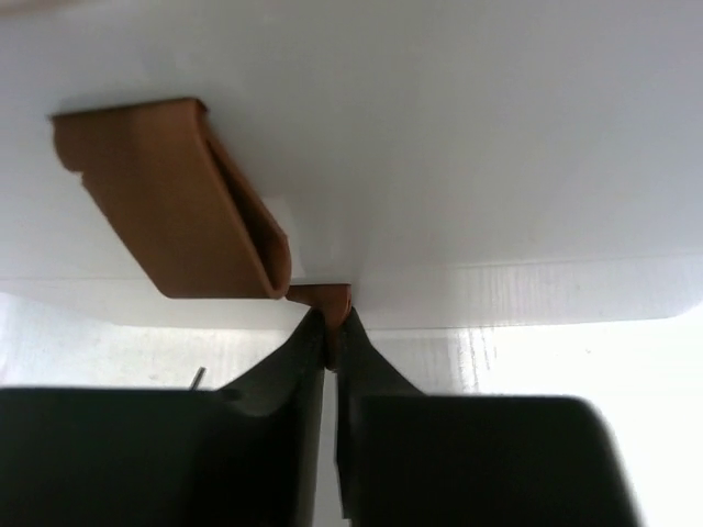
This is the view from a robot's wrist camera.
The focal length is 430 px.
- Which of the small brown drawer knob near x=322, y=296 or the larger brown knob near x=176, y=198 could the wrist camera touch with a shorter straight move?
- the larger brown knob
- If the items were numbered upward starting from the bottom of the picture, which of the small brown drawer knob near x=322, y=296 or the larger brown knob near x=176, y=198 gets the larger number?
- the larger brown knob
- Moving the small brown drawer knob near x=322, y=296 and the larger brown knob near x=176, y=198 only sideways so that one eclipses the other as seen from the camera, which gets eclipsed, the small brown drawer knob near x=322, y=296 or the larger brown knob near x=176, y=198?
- the small brown drawer knob
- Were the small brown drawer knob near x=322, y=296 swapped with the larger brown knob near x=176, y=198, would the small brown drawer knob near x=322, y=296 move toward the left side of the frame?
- yes
